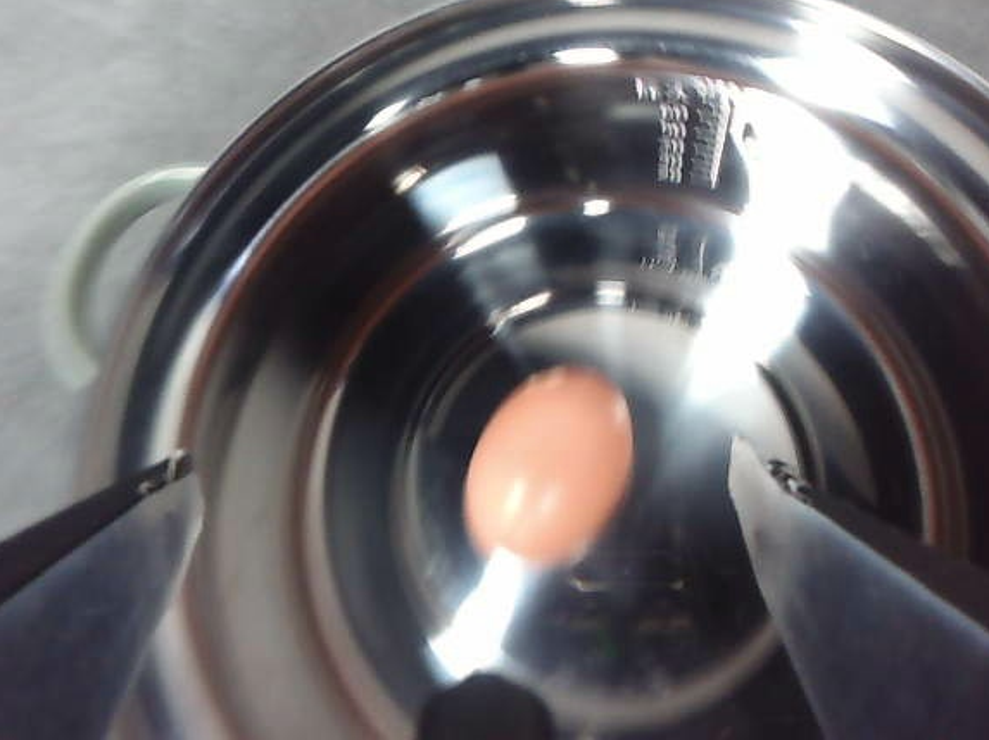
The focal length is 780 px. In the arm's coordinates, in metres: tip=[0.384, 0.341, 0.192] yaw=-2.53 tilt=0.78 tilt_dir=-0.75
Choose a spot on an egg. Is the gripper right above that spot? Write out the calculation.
Egg: pixel (549, 461)
Where the gripper would land: (530, 536)
Offset right in the picture: about 0.007 m
Offset up in the picture: about 0.018 m
Picture right, in the arm's axes = (cos(yaw), sin(yaw)) = (cos(-2.53), sin(-2.53)) = (-0.819, -0.574)
Picture up, in the arm's axes = (-sin(yaw), cos(yaw)) = (0.574, -0.819)
Move = offset right * picture right + offset up * picture up = 0.007 * (-0.819, -0.574) + 0.018 * (0.574, -0.819) = (0.005, -0.019) m
New position = tip + move = (0.384, 0.341) + (0.005, -0.019) = (0.389, 0.322) m
Distance to move = sqrt(0.005^2 + (-0.019)^2) = 0.01965 m
Lined up (within 0.02 m)? 0.01965 < 0.02, so yes
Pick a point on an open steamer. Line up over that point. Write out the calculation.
Open steamer: pixel (477, 345)
Where the gripper would land: (530, 536)
Offset right in the picture: about -0.021 m
Offset up in the picture: about 0.069 m
Picture right, in the arm's axes = (cos(yaw), sin(yaw)) = (cos(-2.53), sin(-2.53)) = (-0.819, -0.574)
Picture up, in the arm's axes = (-sin(yaw), cos(yaw)) = (0.574, -0.819)
Move = offset right * picture right + offset up * picture up = -0.021 * (-0.819, -0.574) + 0.069 * (0.574, -0.819) = (0.057, -0.044) m
New position = tip + move = (0.384, 0.341) + (0.057, -0.044) = (0.441, 0.297) m
Distance to move = sqrt(0.057^2 + (-0.044)^2) = 0.072 m
Already lined up (within 0.02 m)? 0.072 >= 0.02, so no
